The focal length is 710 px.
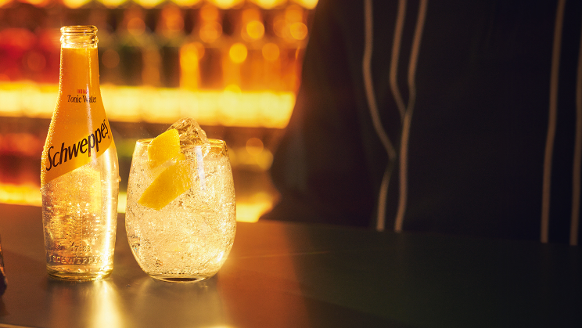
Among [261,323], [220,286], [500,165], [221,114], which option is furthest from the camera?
[221,114]

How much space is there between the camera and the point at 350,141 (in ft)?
4.04

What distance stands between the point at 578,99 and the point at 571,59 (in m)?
0.06

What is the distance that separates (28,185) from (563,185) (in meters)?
3.02

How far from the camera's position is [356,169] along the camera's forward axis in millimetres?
1230

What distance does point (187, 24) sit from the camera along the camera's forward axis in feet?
10.3

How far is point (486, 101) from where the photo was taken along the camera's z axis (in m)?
1.08

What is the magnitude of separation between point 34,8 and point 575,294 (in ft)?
10.9

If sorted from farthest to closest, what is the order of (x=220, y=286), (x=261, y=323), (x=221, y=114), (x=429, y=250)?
(x=221, y=114) > (x=429, y=250) > (x=220, y=286) > (x=261, y=323)

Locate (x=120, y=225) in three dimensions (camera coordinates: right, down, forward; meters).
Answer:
(-0.20, 0.07, 0.87)

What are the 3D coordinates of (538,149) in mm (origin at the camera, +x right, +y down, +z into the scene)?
(375, -22, 1041)

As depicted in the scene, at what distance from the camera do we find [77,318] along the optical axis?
0.52 metres

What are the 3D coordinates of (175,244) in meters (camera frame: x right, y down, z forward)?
(-0.10, 0.07, 0.61)

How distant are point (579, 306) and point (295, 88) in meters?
2.38

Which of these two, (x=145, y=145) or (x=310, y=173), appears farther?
(x=310, y=173)

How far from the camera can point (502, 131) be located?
1.07m

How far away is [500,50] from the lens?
1079 millimetres

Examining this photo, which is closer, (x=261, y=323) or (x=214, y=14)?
(x=261, y=323)

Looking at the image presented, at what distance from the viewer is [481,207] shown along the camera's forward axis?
1.06 metres

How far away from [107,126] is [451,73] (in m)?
0.63

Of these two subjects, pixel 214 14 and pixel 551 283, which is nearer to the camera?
pixel 551 283

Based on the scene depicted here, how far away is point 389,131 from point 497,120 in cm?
20

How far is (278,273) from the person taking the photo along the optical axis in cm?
64
